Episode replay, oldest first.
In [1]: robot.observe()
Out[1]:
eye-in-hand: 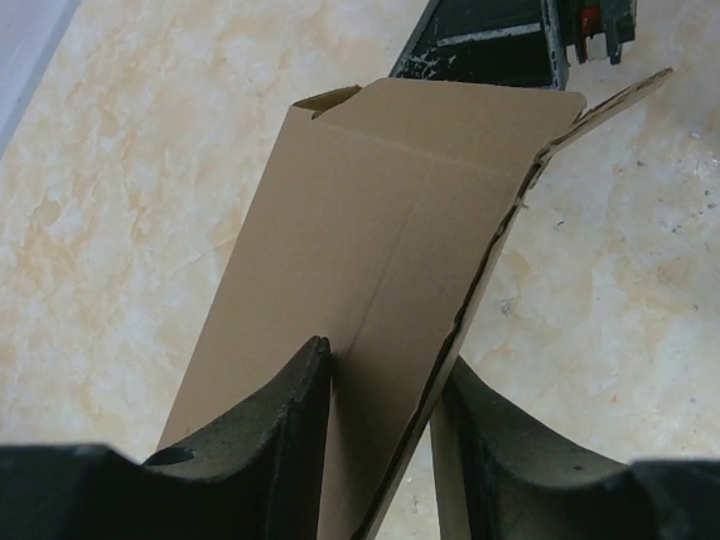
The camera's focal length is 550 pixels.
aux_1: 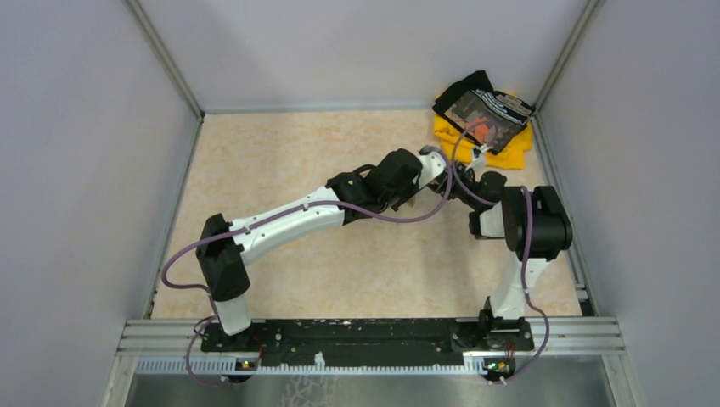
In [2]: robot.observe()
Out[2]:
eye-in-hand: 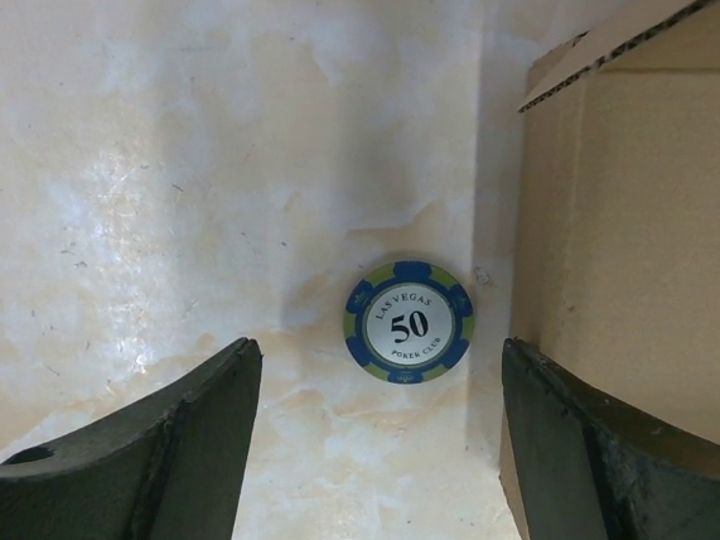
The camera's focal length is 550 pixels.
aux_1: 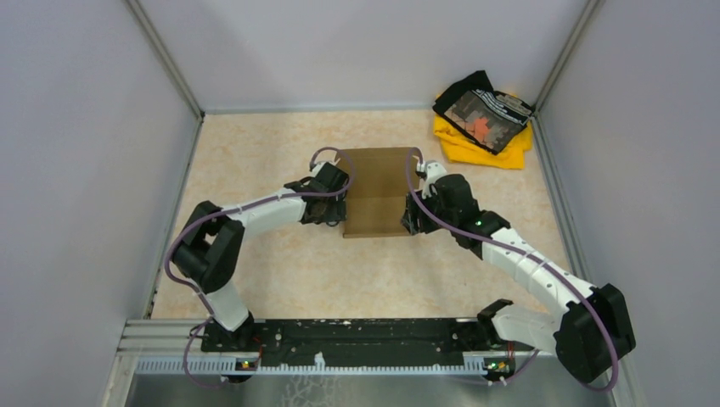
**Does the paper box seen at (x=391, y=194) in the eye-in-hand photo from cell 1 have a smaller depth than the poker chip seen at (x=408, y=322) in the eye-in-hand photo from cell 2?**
Yes.

